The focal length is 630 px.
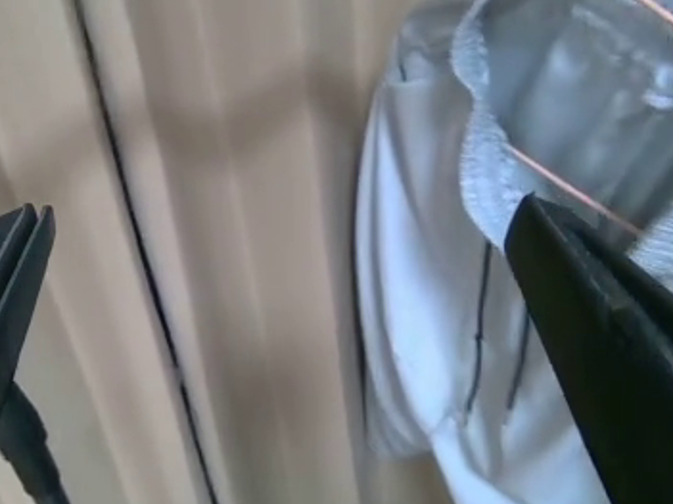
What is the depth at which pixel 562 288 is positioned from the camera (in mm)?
142

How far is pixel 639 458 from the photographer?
0.118 meters

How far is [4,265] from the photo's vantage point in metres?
0.126

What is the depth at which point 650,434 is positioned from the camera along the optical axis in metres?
0.115

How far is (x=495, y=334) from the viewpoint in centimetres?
54.5

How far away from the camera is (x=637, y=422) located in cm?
11.8

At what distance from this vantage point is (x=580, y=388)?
0.136 m

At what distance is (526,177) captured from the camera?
1.506 feet

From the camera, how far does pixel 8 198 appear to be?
61.6 centimetres
